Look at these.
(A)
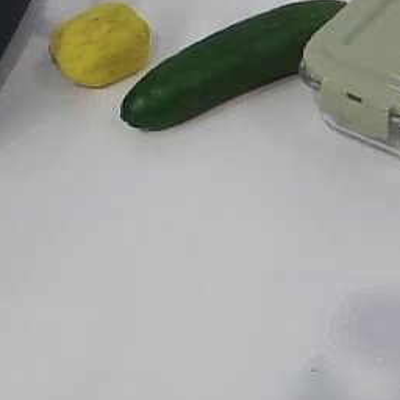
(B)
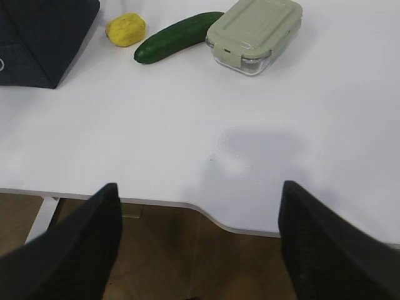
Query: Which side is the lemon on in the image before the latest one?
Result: left
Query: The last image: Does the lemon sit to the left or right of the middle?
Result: left
